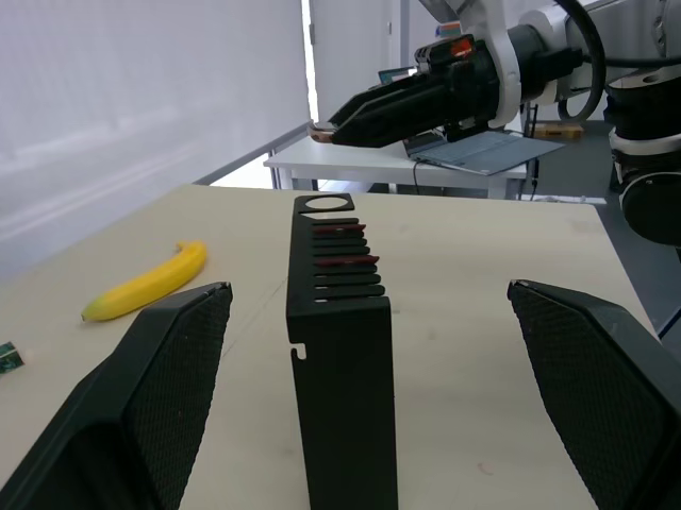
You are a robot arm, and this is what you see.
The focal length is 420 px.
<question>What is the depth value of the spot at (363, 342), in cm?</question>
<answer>19.1</answer>
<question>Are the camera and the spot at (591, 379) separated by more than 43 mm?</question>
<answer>yes</answer>
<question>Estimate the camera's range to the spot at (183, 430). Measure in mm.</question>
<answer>73</answer>
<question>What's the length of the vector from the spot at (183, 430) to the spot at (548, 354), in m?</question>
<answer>0.073</answer>
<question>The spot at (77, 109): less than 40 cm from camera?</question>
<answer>no</answer>
